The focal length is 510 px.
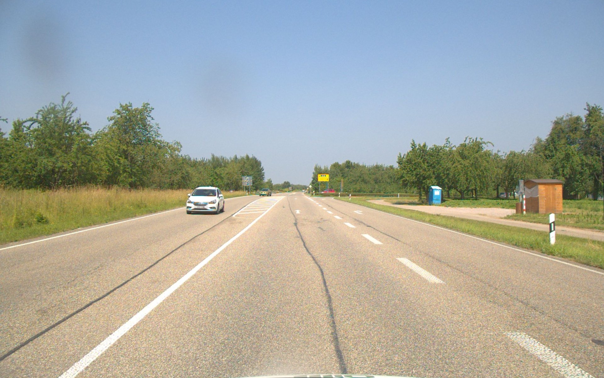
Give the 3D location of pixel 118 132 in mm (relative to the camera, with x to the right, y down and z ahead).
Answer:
(-20829, -5600, 56260)

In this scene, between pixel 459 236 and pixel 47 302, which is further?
pixel 459 236

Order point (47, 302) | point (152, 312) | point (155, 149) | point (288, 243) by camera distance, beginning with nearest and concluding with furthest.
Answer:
point (152, 312), point (47, 302), point (288, 243), point (155, 149)

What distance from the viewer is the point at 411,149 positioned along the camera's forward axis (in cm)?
6951

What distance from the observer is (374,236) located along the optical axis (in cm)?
1632

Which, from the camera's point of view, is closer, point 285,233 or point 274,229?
point 285,233

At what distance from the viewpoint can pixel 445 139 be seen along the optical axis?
6778 cm

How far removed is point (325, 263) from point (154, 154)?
51035mm

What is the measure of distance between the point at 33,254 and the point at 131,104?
167ft

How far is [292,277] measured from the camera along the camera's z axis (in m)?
8.59

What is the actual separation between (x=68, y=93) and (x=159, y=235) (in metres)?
28.5

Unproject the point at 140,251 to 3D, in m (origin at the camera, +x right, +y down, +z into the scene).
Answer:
(-3.95, 1.48, 12.08)

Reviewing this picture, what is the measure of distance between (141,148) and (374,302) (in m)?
53.4

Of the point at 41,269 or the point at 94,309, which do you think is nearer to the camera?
the point at 94,309

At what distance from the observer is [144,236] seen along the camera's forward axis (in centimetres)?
1587

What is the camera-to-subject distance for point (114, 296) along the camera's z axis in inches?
275

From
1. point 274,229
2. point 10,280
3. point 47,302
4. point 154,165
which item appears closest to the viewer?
point 47,302

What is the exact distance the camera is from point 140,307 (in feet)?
21.0

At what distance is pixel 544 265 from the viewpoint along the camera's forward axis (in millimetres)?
10349

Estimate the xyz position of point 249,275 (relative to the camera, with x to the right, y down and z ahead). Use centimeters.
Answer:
(-101, 148, 888)

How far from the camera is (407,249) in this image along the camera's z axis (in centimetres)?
1272

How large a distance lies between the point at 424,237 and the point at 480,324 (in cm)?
1048

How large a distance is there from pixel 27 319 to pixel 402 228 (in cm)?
1562
